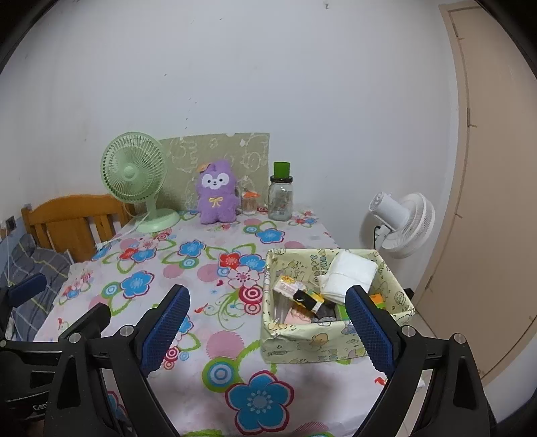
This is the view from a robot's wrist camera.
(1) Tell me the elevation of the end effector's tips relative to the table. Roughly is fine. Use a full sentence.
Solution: To bring its tips level with the table, the hand must descend 19 centimetres.
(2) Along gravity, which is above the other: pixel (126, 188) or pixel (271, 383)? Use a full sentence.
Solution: The one that's higher is pixel (126, 188).
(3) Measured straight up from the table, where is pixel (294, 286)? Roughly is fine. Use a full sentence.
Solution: Pixel (294, 286) is 9 centimetres above the table.
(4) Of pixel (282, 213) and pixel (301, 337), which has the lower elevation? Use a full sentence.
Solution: The one that's lower is pixel (282, 213).
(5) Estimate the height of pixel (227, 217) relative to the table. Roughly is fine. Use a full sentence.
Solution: Pixel (227, 217) is 2 centimetres above the table.
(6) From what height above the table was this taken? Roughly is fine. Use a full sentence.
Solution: The lens's height over the table is 28 centimetres.
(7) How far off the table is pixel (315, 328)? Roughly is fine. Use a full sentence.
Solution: Relative to the table, the height of pixel (315, 328) is 10 centimetres.
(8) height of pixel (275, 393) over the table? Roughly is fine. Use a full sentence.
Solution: Relative to the table, the height of pixel (275, 393) is 0 centimetres.
